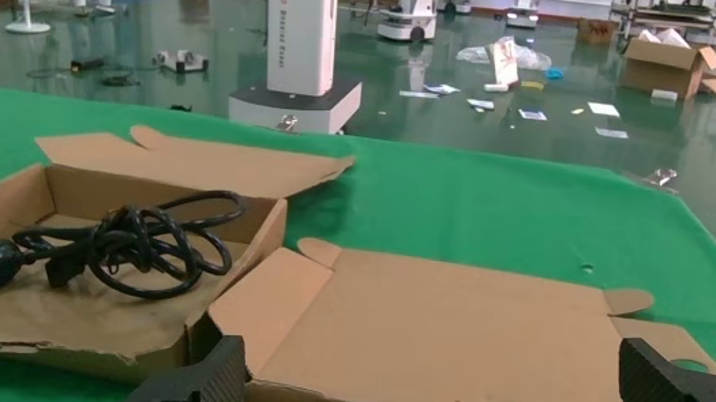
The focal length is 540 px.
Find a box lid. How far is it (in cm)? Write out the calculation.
Position in the image: (250, 172)
Edges: (40, 138), (327, 181)
Apparent size = sqrt((327 - 40)^2 + (181 - 138)^2) = 290 px
Real size: about 31.5 cm
Depth = focal length * real size / apparent size = 540 * 31.5 / 290 = 58.7 cm
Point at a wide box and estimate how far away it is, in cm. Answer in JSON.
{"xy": [666, 67], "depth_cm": 436.1}
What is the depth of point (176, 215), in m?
0.512
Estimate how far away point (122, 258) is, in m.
0.417
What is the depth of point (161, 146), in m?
0.697
